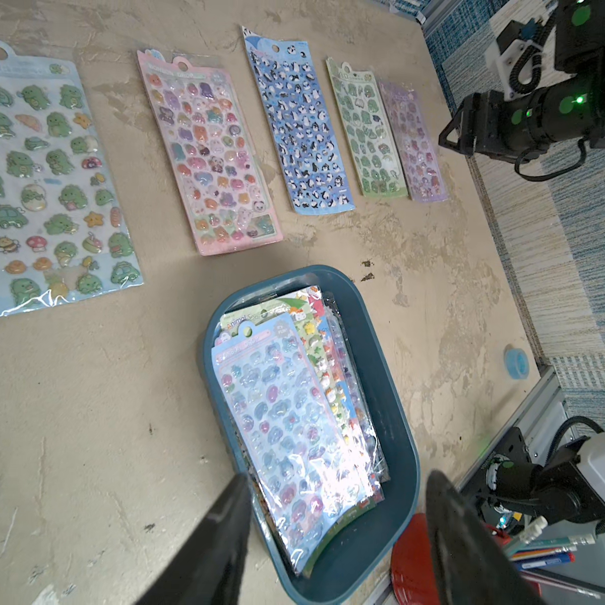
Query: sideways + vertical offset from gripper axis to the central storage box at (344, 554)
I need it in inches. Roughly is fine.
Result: 0 right; 9 down
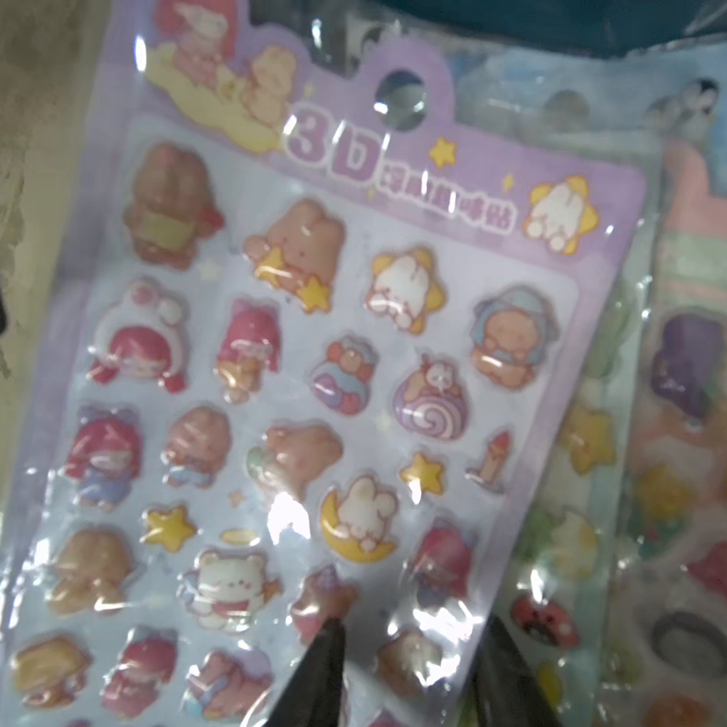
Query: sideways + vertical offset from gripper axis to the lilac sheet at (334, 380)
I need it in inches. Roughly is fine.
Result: 1 left; 2 up
